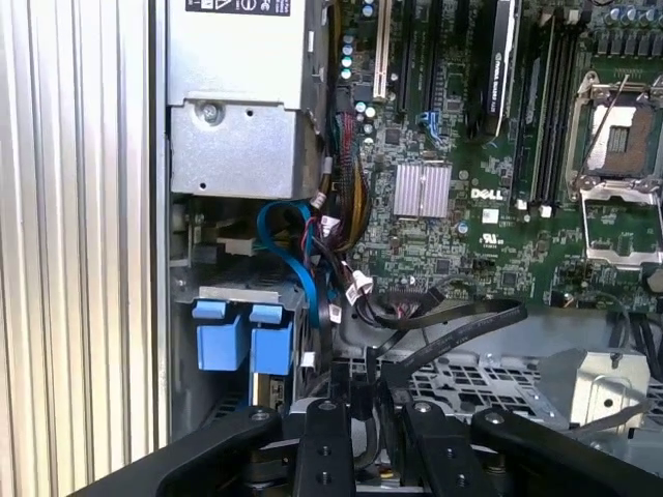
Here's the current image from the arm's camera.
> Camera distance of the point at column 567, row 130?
Roughly 32.1 centimeters from the viewpoint.
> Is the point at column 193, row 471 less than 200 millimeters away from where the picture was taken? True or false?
true
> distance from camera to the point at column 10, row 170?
37.3 centimeters.
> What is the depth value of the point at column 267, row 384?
Looks like 23.5 centimeters.
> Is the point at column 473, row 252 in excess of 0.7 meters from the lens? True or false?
false
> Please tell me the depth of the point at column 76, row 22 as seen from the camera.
Depth: 35.4 centimeters.
